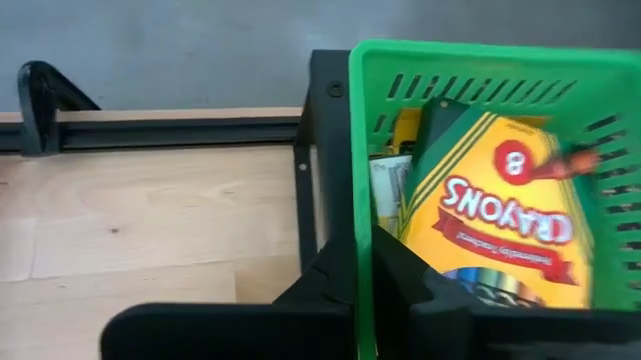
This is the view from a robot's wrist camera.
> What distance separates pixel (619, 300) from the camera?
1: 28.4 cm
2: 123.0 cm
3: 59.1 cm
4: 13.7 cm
4
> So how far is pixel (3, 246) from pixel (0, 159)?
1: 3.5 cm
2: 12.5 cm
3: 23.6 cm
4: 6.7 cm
4
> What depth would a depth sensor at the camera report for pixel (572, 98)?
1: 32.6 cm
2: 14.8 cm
2
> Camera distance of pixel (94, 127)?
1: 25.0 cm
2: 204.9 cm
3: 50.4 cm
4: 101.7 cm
1
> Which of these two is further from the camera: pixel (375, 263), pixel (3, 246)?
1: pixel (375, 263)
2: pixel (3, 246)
2
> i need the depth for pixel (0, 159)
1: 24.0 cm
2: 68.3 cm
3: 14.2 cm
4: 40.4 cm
1
